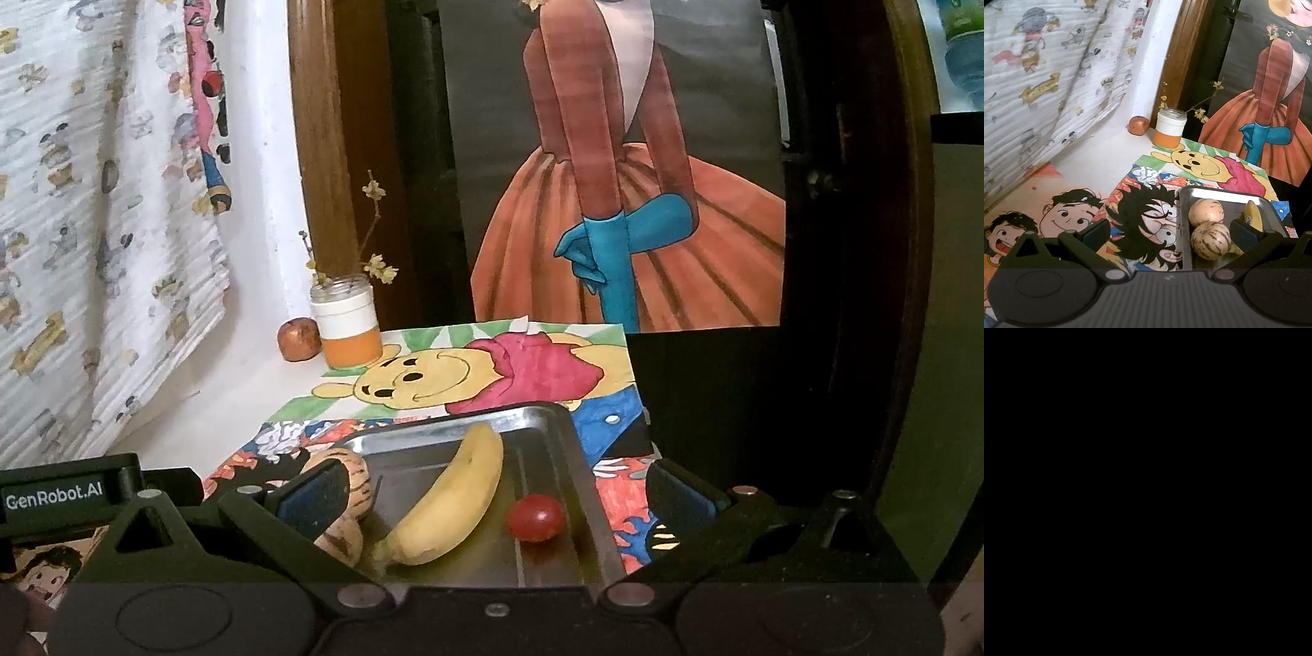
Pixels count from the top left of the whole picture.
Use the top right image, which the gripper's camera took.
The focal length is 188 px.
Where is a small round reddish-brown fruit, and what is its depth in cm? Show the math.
Location: (1138, 125)
Endpoints: (1133, 135), (1143, 116)
Span in pixels = √((1143 − 1133)² + (135 − 116)²) = 21 px
Real span ≈ 6.4 cm
Depth = focal length × real span / span in pixels = 188 × 6.4 / 21 = 57.3 cm
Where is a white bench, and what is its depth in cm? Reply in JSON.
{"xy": [1097, 161], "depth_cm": 37.5}
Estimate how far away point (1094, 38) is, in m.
0.25
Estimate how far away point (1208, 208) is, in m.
0.26
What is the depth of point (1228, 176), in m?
0.48
